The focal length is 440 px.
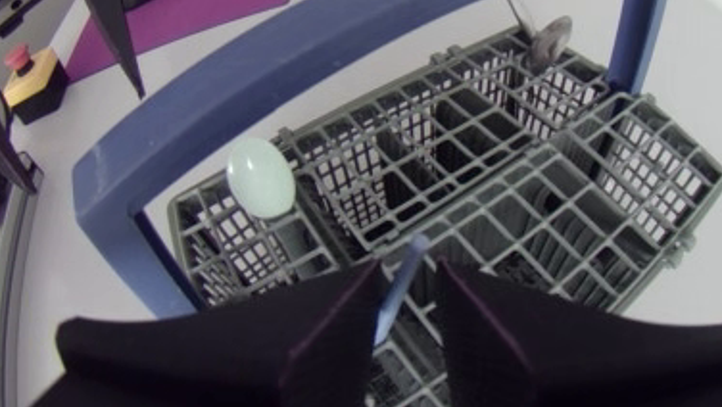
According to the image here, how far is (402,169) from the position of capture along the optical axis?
179 mm

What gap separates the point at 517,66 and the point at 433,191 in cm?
8.9

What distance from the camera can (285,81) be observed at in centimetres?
7.5

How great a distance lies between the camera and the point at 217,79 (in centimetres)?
7.4

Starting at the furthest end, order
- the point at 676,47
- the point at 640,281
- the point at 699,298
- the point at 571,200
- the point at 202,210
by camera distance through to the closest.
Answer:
the point at 676,47
the point at 699,298
the point at 202,210
the point at 571,200
the point at 640,281

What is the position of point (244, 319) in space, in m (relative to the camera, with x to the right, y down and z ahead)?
(-0.018, 0.018, 0.065)

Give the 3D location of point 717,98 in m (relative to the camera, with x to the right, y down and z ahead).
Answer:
(0.359, -0.097, 0.325)

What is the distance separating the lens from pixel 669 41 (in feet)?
1.25

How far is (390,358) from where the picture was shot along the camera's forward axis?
13.7 centimetres

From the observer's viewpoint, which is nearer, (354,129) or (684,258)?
(354,129)

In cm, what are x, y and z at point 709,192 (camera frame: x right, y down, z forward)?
(14.8, 0.0, 14.4)

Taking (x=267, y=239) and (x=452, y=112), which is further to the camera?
(x=452, y=112)

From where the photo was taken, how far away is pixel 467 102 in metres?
0.20

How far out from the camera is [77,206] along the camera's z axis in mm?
70

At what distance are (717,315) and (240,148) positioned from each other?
308 millimetres

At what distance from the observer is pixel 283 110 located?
38.5 centimetres

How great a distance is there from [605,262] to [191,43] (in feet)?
1.65

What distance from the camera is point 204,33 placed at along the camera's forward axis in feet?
1.61

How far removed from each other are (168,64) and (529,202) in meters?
0.45

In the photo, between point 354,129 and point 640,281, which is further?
point 354,129

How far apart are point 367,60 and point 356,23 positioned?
352 millimetres

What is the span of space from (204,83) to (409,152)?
0.392ft

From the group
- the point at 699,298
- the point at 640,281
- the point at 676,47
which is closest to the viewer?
the point at 640,281
